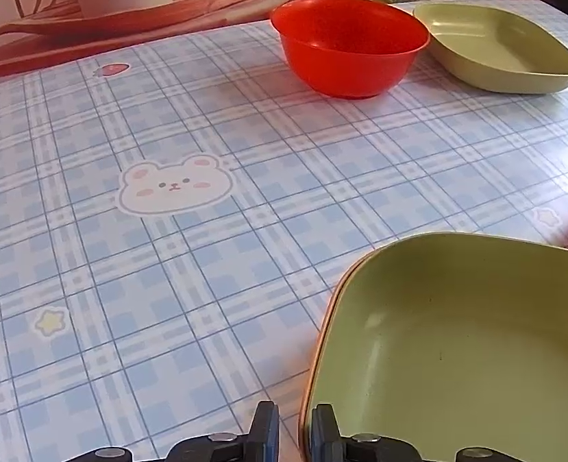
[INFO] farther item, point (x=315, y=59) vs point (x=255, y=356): point (x=315, y=59)
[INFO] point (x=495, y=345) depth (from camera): 20 cm
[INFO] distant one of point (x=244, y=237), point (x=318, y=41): point (x=318, y=41)
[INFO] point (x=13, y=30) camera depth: 49 cm
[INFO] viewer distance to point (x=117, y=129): 33 cm
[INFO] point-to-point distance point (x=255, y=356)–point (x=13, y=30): 50 cm
